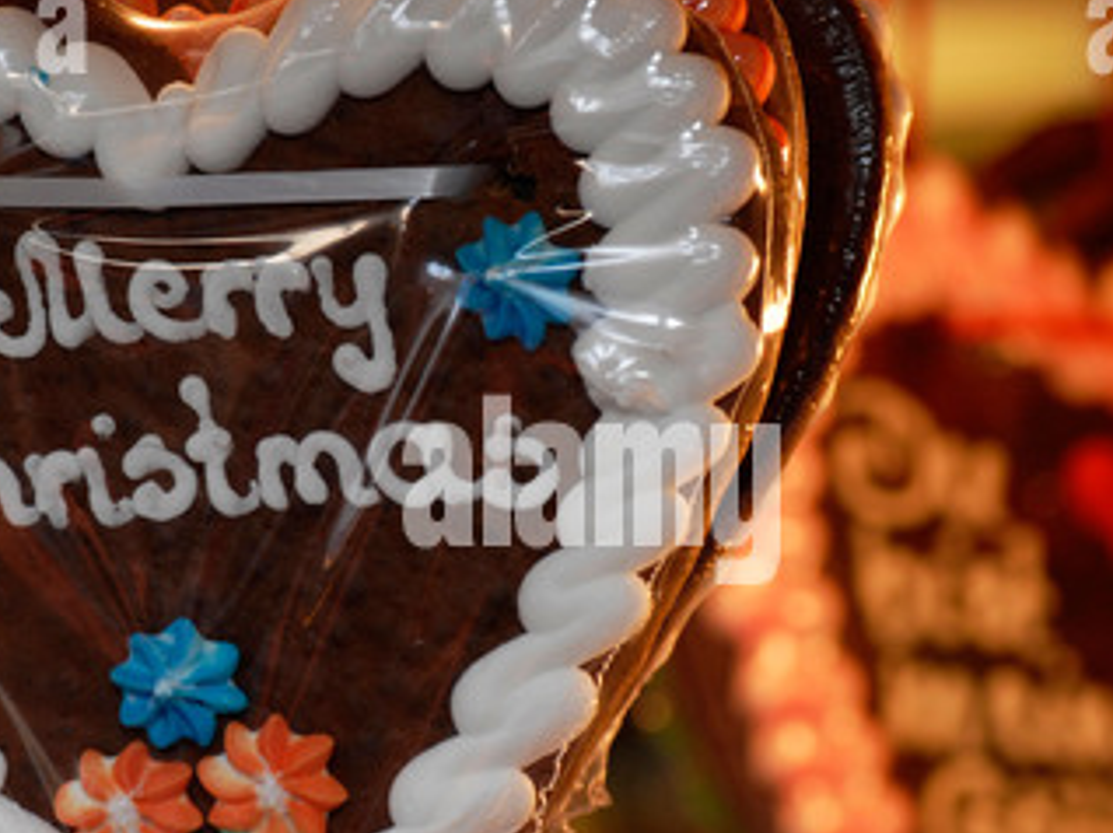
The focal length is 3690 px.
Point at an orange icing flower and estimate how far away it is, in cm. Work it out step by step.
Pixel: (274, 785)
Edge pixels: (218, 754), (323, 824)
Span in the image = sqrt((323 - 218)^2 + (824 - 754)^2) = 126 px
Physical span ≈ 2.0 cm
Depth = focal length * physical span / span in the image = 3690 * 2.0 / 126 = 58.6 cm
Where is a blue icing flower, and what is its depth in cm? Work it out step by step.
Pixel: (519, 281)
Edge pixels: (491, 218), (540, 344)
Span in the image = sqrt((540 - 491)^2 + (344 - 218)^2) = 135 px
Physical span ≈ 2.1 cm
Depth = focal length * physical span / span in the image = 3690 * 2.1 / 135 = 57.4 cm
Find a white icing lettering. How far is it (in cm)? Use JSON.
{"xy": [176, 299], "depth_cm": 58.5}
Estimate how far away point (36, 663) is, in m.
0.598
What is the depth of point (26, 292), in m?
0.589
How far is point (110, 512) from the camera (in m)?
0.592
